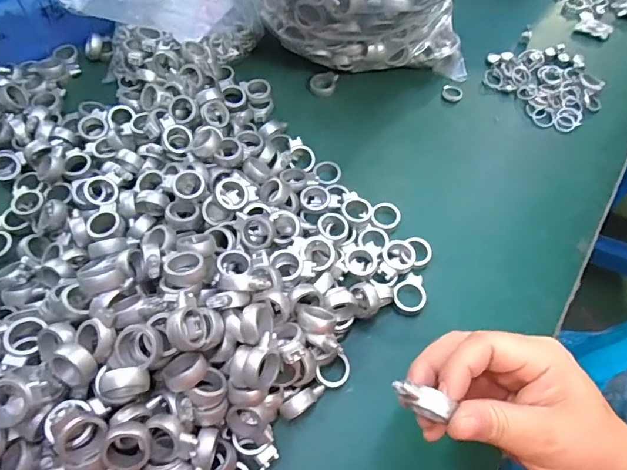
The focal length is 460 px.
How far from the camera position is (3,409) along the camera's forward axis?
259mm

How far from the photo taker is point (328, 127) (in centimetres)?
46.5

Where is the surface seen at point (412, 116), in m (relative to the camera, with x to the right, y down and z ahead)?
(0.101, -0.121, 0.473)

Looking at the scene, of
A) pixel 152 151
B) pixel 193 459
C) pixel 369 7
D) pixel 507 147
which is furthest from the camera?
pixel 507 147

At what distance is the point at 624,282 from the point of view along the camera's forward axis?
44.62 inches

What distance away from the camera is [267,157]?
415mm

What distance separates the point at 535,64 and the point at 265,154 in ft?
1.024

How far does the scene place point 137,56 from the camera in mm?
448

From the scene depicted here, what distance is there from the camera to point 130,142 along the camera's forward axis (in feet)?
1.384

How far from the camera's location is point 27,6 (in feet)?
1.471

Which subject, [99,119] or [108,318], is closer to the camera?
[108,318]

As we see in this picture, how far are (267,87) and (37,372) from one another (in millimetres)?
318

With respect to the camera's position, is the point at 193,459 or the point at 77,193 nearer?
the point at 193,459

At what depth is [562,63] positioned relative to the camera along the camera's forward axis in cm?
49.9

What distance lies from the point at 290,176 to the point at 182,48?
6.79 inches

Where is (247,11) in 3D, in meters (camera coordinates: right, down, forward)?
(-0.069, -0.232, 0.478)

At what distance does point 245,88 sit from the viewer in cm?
45.6

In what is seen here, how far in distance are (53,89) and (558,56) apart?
1.751 feet

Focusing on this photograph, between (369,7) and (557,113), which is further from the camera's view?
(557,113)

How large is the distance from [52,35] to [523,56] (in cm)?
50.1

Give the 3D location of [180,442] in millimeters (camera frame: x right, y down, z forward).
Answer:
(-75, 118, 262)

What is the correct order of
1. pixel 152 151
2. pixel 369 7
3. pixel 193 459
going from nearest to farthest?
pixel 193 459
pixel 369 7
pixel 152 151

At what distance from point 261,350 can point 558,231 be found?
11.40 inches
